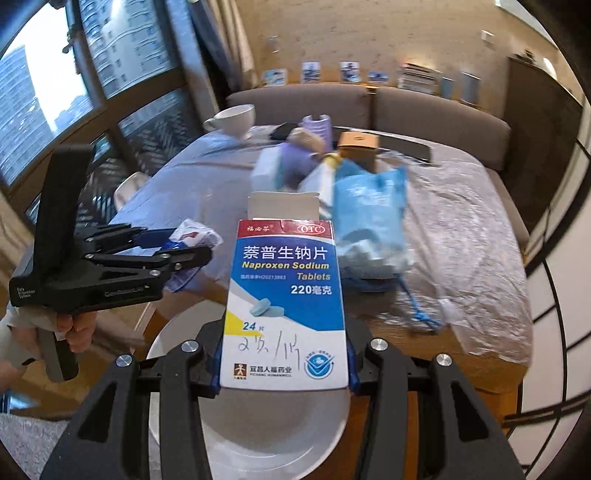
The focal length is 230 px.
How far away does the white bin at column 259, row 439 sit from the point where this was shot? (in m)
Around 0.134 metres.
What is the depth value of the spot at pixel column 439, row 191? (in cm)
Depth: 27.0 centimetres.
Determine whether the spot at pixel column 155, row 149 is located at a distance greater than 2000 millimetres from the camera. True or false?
False
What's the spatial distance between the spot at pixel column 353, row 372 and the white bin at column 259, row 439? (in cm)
Roughly 13.4 centimetres in a straight line.
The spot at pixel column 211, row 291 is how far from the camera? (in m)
Roughly 0.231 metres.
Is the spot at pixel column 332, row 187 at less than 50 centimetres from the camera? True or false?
True
